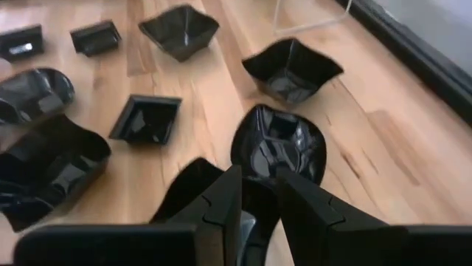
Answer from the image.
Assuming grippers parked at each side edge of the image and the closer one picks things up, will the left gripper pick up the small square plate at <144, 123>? yes
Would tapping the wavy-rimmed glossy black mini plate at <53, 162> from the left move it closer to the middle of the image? yes
